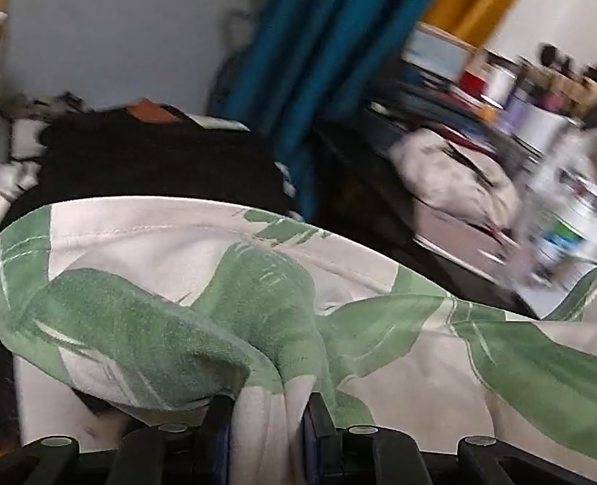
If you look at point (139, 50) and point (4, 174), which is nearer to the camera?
point (4, 174)

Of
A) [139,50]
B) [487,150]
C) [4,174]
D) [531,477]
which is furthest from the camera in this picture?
[139,50]

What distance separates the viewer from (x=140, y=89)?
7.644 ft

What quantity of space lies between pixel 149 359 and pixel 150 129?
0.82m

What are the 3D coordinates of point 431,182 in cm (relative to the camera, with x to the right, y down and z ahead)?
(21.9, -10.0, 86.8)

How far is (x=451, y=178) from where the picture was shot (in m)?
0.86

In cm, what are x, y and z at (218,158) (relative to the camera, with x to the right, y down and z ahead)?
(-13.6, -14.5, 91.4)

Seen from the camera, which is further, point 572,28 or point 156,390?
point 572,28

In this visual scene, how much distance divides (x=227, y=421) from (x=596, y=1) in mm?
1430

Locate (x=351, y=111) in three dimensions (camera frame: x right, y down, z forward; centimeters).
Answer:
(11.5, -27.9, 112.6)

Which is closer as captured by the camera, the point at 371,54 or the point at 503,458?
the point at 503,458

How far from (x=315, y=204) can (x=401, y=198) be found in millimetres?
357

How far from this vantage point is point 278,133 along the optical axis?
1.15 meters

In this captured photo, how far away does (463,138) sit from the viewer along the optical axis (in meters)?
0.97

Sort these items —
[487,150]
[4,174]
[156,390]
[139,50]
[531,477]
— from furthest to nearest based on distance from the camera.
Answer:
[139,50]
[487,150]
[4,174]
[156,390]
[531,477]

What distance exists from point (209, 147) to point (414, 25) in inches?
19.28

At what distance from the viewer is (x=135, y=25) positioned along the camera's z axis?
2.13 m

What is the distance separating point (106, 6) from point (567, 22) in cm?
176.3

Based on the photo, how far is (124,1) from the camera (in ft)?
6.69

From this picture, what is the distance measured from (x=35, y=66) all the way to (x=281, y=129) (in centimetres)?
151.1

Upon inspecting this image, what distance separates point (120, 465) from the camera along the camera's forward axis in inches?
3.20

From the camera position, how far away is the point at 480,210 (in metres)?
0.87

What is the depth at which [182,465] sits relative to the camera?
0.09 metres
